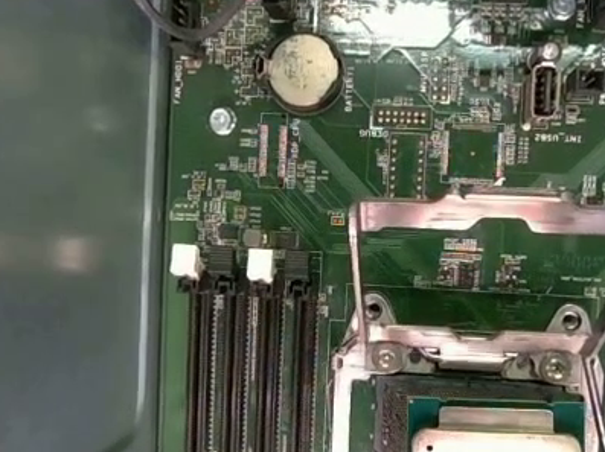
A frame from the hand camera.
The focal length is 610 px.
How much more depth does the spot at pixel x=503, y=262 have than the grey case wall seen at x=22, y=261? ~4.0 centimetres
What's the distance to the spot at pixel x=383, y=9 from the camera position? ~17.2 centimetres
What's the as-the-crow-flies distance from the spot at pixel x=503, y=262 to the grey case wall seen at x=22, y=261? ~11.9 centimetres
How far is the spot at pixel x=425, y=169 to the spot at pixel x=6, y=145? ~10.3 centimetres
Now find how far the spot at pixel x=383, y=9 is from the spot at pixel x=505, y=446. ~12.2 centimetres
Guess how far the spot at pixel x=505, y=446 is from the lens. ~13.9 centimetres
